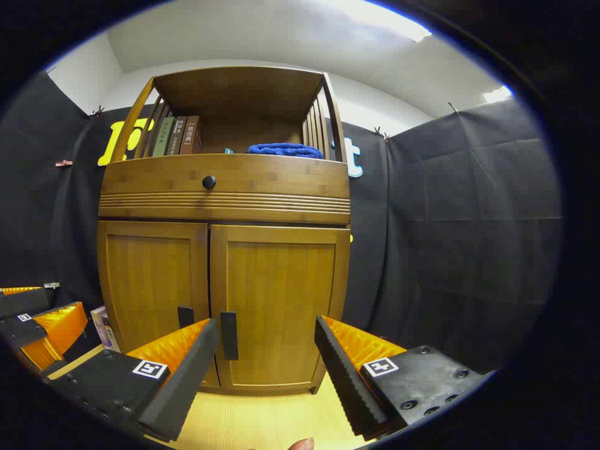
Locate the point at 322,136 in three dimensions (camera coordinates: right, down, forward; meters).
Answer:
(0.080, -0.311, 0.570)

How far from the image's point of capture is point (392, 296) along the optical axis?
1.072 m

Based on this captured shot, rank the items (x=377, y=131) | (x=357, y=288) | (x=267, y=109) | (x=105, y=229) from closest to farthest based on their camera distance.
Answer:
1. (x=105, y=229)
2. (x=267, y=109)
3. (x=357, y=288)
4. (x=377, y=131)

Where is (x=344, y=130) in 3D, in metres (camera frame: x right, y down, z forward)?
(0.314, -0.683, 1.150)

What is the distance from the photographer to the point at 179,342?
8.6 cm

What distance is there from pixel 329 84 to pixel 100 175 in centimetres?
102.1

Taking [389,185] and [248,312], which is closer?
[248,312]

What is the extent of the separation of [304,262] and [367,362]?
30.2 cm

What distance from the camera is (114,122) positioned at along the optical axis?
0.564 meters

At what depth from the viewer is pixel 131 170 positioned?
296 millimetres

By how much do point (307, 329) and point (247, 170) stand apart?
15.43 inches

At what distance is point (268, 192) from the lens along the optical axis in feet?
1.213

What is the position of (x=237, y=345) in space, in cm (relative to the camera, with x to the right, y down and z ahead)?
(-10.9, 26.4, 30.6)

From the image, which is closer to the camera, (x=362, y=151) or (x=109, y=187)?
(x=109, y=187)

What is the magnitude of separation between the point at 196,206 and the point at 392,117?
5.665ft

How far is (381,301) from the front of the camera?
44.65 inches

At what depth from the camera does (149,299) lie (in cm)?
29.3

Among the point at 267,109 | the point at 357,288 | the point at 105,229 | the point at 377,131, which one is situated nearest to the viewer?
the point at 105,229

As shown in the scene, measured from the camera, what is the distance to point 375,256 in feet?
3.822

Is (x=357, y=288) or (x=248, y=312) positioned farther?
(x=357, y=288)

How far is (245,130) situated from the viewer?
734 millimetres

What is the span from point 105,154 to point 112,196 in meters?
0.650

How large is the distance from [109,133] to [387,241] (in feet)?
5.691
